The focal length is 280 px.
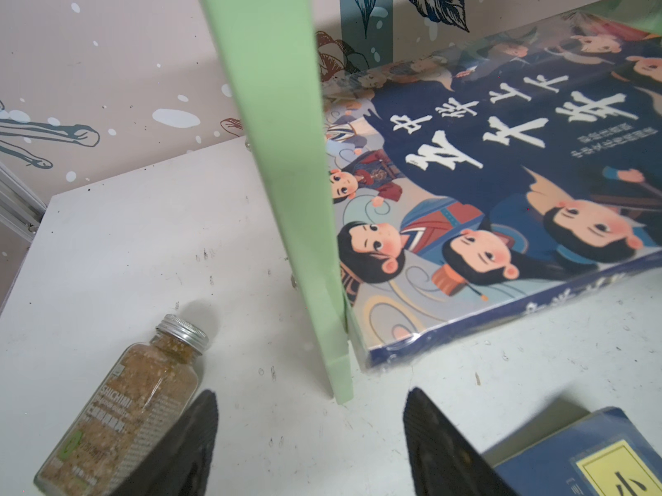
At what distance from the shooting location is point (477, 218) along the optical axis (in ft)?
0.363

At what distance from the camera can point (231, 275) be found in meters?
0.290

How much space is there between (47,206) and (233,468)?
45.3cm

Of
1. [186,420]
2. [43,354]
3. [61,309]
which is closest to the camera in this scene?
[186,420]

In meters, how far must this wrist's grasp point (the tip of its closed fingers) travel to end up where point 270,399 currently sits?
0.145

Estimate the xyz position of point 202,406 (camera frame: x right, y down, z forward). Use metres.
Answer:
(-0.038, 0.044, 0.081)

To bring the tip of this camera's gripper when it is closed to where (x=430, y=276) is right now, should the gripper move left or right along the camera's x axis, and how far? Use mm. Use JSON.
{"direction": "right", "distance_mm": 43}

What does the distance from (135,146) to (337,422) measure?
456 millimetres

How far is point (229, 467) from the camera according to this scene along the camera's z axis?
7.70 inches

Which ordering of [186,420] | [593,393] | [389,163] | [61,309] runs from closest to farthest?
[186,420] < [389,163] < [593,393] < [61,309]

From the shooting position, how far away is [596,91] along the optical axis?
149 mm

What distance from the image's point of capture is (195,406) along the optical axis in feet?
0.263

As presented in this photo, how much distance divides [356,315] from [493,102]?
0.134m

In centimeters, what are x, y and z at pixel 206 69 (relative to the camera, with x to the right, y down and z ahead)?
(-17.9, -23.9, 38.1)

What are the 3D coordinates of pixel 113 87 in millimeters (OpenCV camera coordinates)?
(-298, -205, 353)

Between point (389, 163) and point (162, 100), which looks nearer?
point (389, 163)

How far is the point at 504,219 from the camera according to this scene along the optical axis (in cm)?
10.9

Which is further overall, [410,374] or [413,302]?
[410,374]

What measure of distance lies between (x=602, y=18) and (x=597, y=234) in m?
0.191

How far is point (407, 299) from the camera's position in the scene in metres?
0.097

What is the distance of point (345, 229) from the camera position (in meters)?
0.115

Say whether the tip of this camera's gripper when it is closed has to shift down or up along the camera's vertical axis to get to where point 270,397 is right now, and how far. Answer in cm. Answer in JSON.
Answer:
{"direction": "down", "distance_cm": 6.1}

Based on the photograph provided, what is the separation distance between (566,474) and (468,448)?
0.163 m

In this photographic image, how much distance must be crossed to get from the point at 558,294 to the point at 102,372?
0.327 meters

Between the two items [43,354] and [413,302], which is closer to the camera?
[413,302]

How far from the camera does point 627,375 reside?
0.708 feet

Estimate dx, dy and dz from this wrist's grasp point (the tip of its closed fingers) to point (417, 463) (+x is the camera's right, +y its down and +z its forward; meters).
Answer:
(0.034, 0.012, -0.007)
